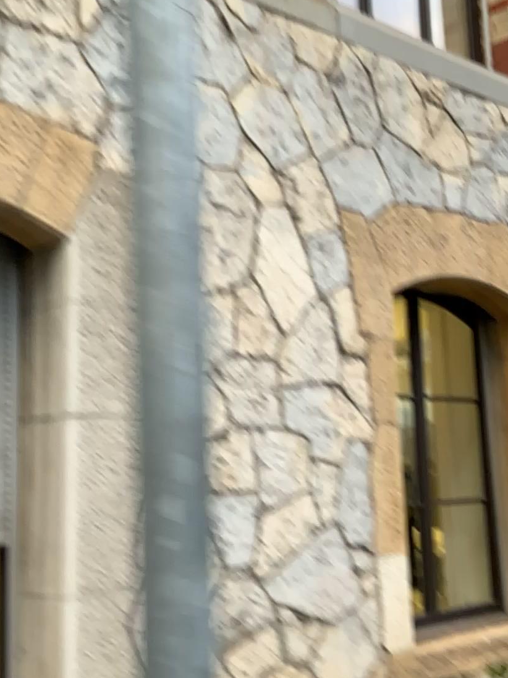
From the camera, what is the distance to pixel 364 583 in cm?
479

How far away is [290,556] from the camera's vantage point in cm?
451

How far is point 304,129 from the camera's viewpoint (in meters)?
4.96

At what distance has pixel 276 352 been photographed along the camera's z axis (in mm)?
4559

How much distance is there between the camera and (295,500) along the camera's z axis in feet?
15.0

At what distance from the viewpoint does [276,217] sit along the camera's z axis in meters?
4.68

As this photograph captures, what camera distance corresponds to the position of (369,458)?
4.93m
